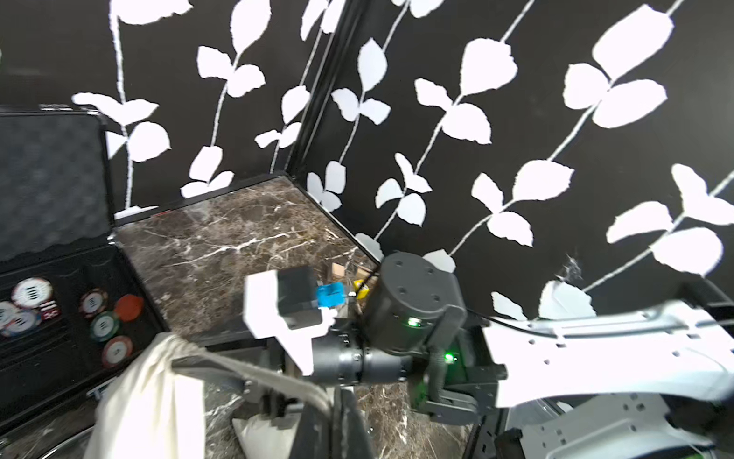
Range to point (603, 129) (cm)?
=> approx. 59.0 centimeters
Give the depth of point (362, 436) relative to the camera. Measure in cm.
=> approx. 7.4 centimeters
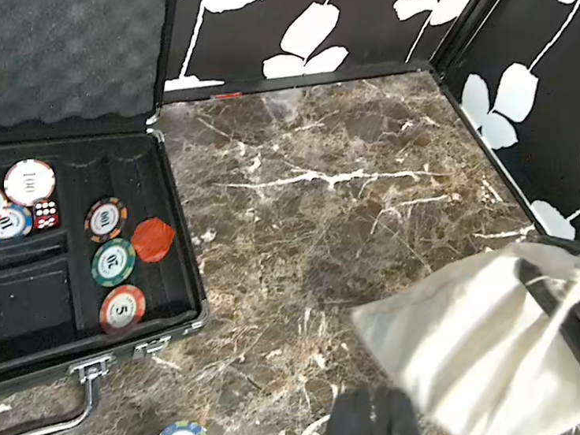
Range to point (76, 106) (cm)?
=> approx. 54.6 centimeters
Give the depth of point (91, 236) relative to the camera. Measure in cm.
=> approx. 53.7 centimeters
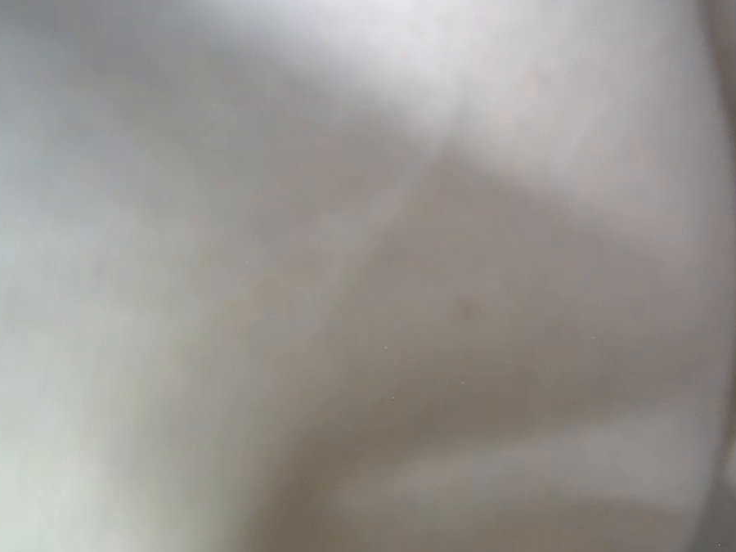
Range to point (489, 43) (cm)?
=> approx. 5.1 centimeters
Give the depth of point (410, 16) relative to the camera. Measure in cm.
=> approx. 5.3 centimeters
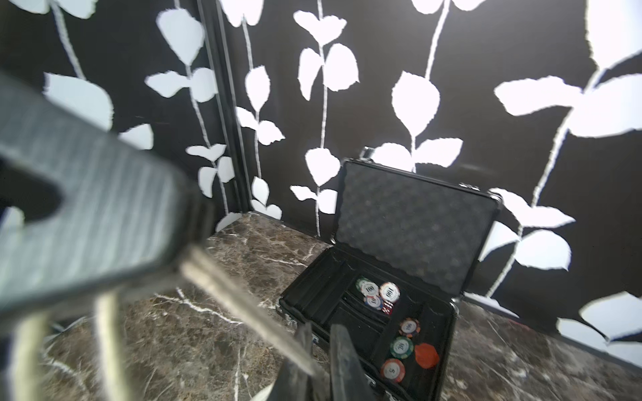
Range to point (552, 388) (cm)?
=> approx. 35.6 centimeters
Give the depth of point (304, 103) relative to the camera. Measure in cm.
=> approx. 53.0 centimeters
